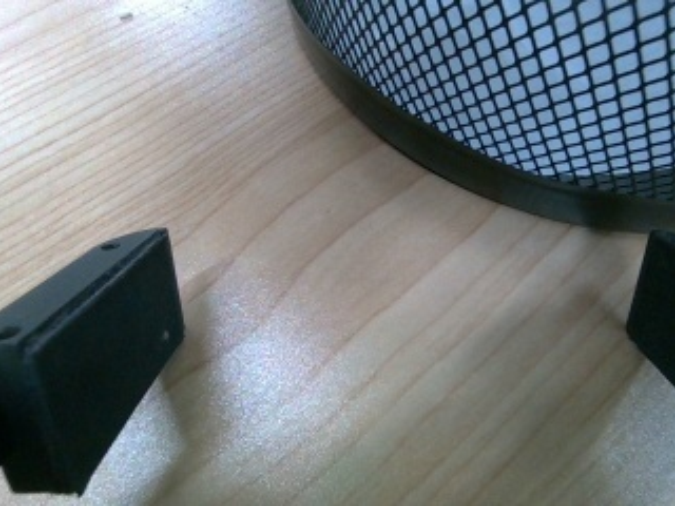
Compute the depth of the spot at pixel <365, 224> in camera coordinates. Roughly is fine.
About 120 mm.
What is the depth value of the spot at pixel <114, 123>? Roughly is fine.
About 136 mm.
Can you tell how far the spot at pixel <1, 209> is from the camera? Roughly is fine.
About 126 mm.
Please compute the straight-line distance between the spot at pixel <365, 224> and the spot at pixel <477, 391>. Roughly is fine.
About 49 mm.
What is the Euclidean distance between the spot at pixel <1, 209> and the spot at pixel <444, 190>? Roughly is fine.
About 116 mm.
